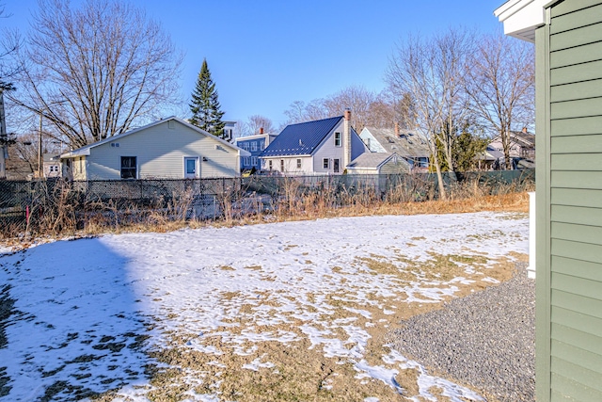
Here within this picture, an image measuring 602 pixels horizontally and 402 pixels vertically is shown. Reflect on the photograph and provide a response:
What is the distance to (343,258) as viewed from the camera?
7.57 m

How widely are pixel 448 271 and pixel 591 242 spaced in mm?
4286

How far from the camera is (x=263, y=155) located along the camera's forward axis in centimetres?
3481

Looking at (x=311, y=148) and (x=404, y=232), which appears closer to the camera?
(x=404, y=232)

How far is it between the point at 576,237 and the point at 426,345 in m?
1.79

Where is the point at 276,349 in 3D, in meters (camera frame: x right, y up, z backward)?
(-0.24, -1.41, -3.80)

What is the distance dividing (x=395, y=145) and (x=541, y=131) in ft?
108

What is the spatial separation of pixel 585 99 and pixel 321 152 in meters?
28.6

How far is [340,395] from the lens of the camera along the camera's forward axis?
117 inches

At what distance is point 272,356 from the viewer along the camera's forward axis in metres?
3.66

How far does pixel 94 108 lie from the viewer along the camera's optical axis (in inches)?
876

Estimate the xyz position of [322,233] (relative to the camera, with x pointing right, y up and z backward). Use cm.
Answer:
(53, -81, -1008)

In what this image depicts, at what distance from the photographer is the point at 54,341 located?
4.06m

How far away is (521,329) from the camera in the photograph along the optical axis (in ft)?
13.8

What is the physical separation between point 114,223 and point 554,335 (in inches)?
413

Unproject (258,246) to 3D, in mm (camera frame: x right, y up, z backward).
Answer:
(-915, -965, -8555)

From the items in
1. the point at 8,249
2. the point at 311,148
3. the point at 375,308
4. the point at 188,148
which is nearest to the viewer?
the point at 375,308

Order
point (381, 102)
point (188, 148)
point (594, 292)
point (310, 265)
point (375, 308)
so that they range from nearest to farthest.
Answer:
1. point (594, 292)
2. point (375, 308)
3. point (310, 265)
4. point (188, 148)
5. point (381, 102)

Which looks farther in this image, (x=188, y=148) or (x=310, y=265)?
(x=188, y=148)

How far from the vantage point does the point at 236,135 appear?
75.3 meters

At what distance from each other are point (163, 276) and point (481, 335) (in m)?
4.69

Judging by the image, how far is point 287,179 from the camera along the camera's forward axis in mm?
13805

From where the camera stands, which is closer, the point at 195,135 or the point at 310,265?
the point at 310,265
